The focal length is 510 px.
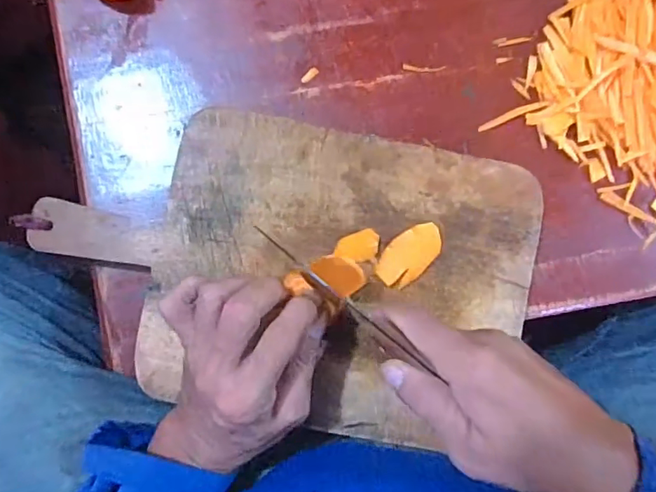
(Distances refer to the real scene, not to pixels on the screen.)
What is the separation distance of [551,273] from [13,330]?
428 mm

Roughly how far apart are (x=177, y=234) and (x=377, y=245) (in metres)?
0.156

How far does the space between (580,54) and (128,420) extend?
1.539ft

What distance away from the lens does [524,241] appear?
40.7 cm

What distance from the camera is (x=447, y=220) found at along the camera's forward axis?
40.5 centimetres

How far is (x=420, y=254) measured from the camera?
1.318 ft

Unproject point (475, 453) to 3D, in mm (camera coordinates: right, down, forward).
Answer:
(79, 111, 273)

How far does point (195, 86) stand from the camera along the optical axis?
0.426m

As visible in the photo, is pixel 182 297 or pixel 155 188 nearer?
pixel 182 297

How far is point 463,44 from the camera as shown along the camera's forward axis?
1.437ft

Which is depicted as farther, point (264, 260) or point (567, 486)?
point (264, 260)

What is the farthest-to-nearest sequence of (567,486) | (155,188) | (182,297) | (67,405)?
(155,188)
(67,405)
(182,297)
(567,486)

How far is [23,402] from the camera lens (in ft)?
1.184

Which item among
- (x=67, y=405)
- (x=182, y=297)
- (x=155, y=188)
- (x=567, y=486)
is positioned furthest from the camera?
(x=155, y=188)

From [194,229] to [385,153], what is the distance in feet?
0.529

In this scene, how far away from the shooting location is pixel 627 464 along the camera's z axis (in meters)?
0.269

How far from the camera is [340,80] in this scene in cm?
43.1

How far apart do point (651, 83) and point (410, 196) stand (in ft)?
0.715

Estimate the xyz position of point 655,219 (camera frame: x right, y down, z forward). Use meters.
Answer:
(0.285, -0.023, 0.442)

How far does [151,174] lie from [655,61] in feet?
1.365

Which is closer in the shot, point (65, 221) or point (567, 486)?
point (567, 486)

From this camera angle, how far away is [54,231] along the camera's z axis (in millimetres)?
393

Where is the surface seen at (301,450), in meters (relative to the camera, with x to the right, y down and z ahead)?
(-0.021, 0.159, 0.396)
